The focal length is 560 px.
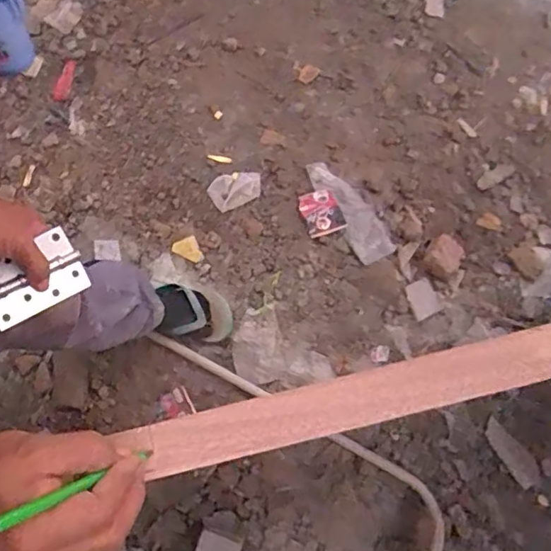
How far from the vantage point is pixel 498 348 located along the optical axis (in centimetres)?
42.3

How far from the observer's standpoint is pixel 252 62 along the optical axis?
140.8 centimetres

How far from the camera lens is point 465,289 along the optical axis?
1323mm

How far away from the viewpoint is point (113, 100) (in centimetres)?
133.3

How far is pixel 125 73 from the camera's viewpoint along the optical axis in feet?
4.456

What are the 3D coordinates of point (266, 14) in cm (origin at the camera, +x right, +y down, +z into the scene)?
(-3.0, -69.7, 144.3)

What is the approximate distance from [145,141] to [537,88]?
96.2 centimetres

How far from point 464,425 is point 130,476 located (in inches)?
39.34

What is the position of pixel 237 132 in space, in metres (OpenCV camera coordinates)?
(-0.101, -0.358, 1.357)

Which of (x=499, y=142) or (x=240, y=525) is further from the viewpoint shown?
(x=499, y=142)

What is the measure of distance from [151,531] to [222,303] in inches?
18.21

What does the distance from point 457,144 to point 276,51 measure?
502 mm

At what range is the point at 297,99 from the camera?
54.80 inches

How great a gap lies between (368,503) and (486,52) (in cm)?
112.0

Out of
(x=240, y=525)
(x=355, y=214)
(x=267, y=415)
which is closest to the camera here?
(x=267, y=415)

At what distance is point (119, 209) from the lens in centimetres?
127.3

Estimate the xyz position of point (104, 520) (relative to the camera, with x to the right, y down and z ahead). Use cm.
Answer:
(-10.3, 14.3, 32.9)

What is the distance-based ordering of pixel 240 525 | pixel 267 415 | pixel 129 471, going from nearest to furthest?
pixel 129 471 < pixel 267 415 < pixel 240 525

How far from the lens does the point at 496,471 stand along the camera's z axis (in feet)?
3.908

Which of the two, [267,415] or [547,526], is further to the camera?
[547,526]

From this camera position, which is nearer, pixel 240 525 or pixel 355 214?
pixel 240 525

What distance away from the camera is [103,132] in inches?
51.64

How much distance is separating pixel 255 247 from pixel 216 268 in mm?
102
